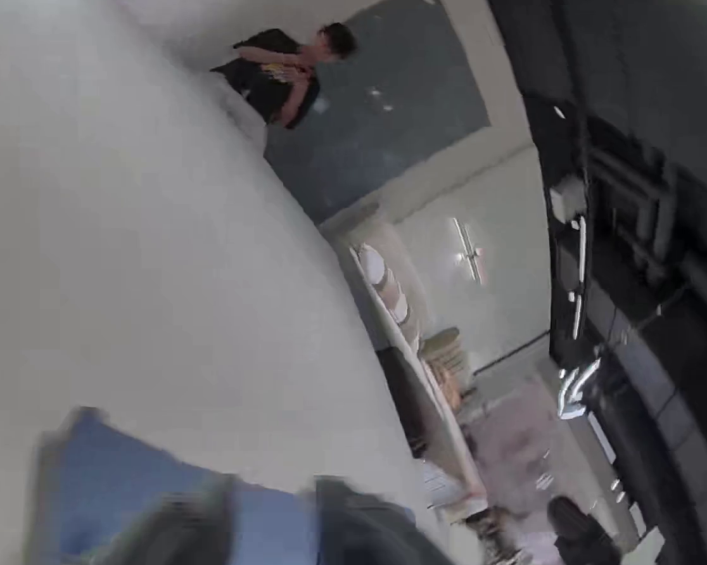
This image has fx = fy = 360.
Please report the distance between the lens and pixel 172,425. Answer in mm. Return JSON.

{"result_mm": 214}

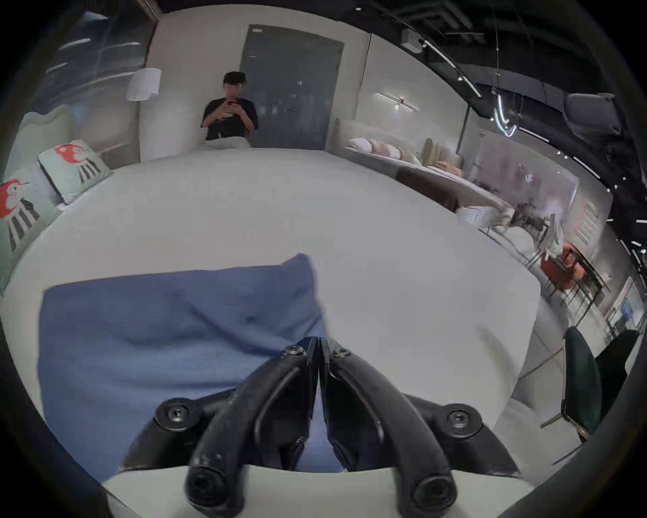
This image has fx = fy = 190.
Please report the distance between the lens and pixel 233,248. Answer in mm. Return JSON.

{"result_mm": 222}

